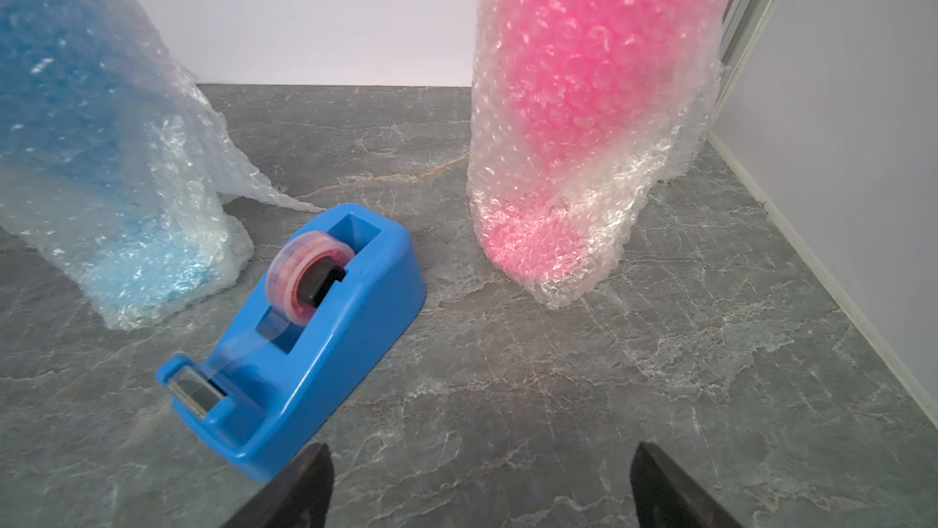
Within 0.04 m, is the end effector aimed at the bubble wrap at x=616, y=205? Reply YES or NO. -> NO.
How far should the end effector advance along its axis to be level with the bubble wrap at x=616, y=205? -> Approximately 107 mm.
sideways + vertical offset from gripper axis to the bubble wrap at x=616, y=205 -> Right by 66 mm, up by 35 mm.
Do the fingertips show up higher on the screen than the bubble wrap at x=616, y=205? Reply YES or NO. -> NO.
